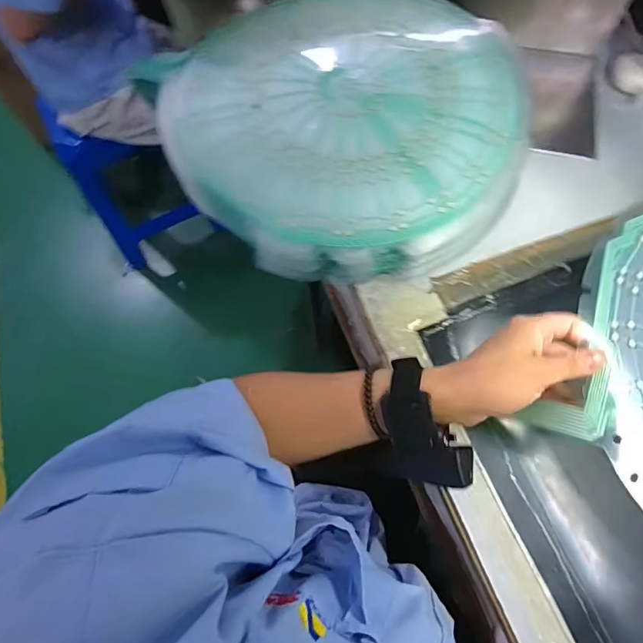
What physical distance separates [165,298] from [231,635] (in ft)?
4.570

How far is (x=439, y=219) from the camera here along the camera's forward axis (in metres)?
0.404

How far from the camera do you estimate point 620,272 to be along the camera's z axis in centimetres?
34.4

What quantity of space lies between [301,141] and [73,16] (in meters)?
0.716

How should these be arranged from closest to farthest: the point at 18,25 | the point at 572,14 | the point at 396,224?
the point at 396,224
the point at 572,14
the point at 18,25

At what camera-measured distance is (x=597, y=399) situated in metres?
0.310

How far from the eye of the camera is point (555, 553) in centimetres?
33.4

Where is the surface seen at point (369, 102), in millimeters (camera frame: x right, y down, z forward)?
(48, -219, 434)

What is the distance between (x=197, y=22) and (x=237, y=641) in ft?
2.050

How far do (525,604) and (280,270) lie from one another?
0.347 metres

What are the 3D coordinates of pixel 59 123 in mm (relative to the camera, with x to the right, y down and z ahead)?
(-576, -436, 987)

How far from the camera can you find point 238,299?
1190 millimetres

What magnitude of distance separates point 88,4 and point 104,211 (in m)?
0.512

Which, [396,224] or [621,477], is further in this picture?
[396,224]

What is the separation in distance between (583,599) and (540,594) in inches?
1.22

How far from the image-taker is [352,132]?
1.398 feet

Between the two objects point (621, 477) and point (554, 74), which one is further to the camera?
point (554, 74)

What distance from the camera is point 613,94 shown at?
20.18 inches

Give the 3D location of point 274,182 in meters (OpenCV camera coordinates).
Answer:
(-0.043, -0.129, 0.407)

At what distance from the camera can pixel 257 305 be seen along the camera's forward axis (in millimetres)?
1225

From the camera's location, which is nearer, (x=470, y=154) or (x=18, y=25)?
(x=470, y=154)

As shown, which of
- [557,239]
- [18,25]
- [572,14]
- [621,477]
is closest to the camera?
[621,477]

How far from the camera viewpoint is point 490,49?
0.456 meters
